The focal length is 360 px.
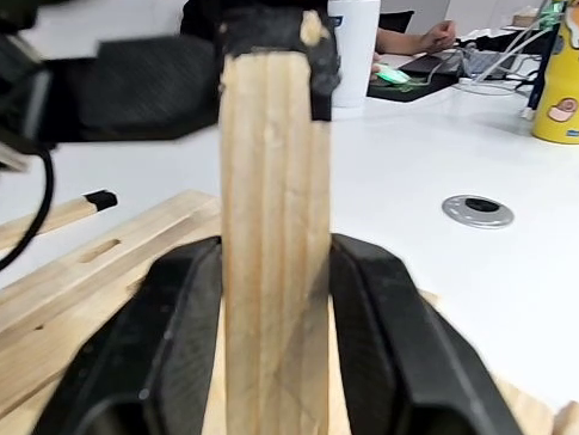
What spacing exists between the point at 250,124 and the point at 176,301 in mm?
49

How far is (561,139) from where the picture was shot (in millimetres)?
506

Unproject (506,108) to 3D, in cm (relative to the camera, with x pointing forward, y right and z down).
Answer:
(66.8, 37.5, -18.8)

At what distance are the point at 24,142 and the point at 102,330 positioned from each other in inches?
2.79

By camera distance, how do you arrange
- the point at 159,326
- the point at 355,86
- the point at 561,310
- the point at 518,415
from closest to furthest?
the point at 159,326, the point at 518,415, the point at 561,310, the point at 355,86

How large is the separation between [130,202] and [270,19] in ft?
1.033

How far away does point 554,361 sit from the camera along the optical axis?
20.5cm

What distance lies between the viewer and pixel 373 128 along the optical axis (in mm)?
576

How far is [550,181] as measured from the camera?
408 mm

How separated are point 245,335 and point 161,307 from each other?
0.035 metres

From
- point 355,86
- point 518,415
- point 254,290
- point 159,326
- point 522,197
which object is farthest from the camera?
point 355,86

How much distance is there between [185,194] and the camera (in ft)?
1.099

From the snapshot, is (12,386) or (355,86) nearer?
(12,386)

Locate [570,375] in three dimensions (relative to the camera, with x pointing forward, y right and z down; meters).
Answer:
(0.196, 0.147, 0.084)

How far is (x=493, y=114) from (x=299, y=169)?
65.9 cm

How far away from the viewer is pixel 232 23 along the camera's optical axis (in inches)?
3.66

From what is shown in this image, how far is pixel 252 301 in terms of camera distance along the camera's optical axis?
92 millimetres

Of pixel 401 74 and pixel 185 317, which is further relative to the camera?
pixel 401 74

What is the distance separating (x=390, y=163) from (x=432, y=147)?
0.278ft

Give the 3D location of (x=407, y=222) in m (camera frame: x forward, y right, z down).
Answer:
(0.332, 0.105, 0.005)

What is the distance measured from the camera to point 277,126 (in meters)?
0.092

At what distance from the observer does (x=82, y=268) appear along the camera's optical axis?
0.247 metres

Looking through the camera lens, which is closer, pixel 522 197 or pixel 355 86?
pixel 522 197
